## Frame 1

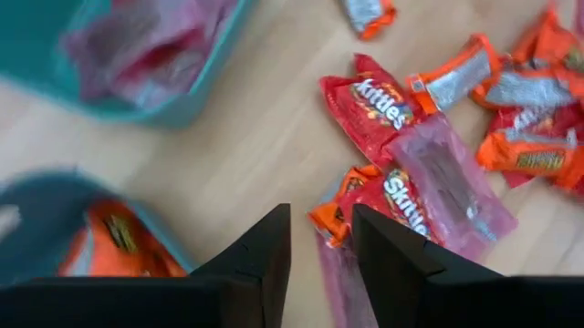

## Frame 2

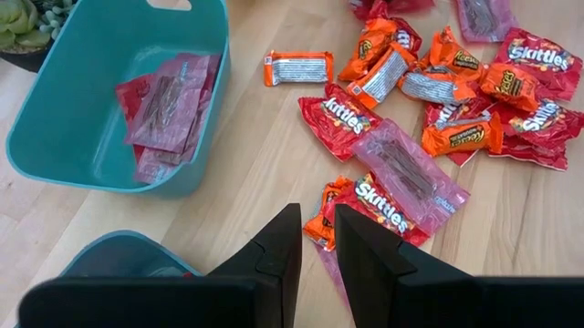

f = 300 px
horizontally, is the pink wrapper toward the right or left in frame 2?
right
